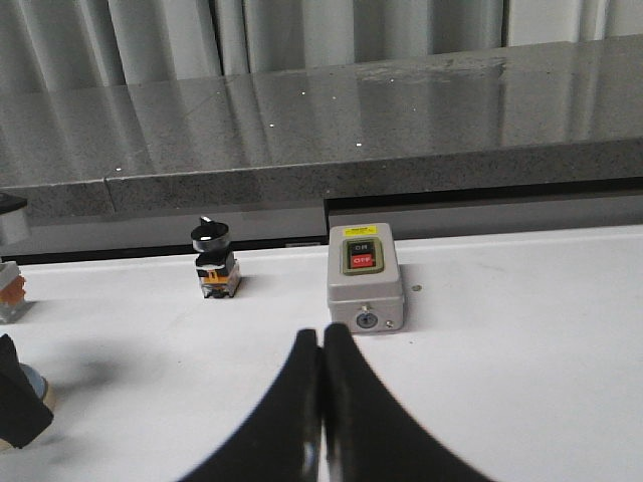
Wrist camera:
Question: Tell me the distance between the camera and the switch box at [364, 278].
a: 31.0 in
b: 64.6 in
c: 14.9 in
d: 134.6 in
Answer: c: 14.9 in

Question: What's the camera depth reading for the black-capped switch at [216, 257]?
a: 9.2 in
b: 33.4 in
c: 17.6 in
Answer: c: 17.6 in

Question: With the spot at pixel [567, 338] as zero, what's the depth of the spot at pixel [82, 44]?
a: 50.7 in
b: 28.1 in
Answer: b: 28.1 in

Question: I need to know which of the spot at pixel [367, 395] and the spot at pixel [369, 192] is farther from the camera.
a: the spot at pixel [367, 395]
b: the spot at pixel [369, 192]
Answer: b: the spot at pixel [369, 192]

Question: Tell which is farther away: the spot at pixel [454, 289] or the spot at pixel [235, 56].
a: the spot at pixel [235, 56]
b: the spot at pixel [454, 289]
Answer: a: the spot at pixel [235, 56]

